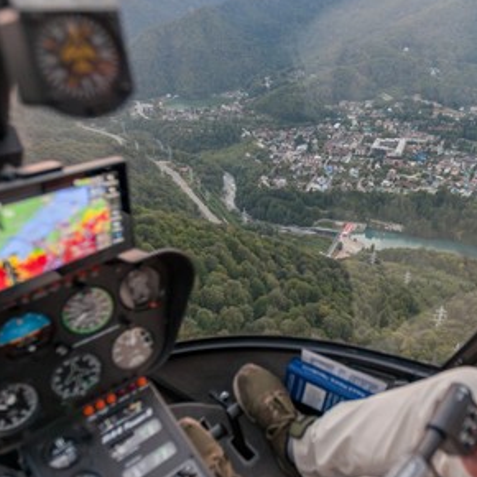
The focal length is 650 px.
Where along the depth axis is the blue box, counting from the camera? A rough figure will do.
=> 109 centimetres
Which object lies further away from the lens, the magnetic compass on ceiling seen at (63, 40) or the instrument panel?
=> the instrument panel
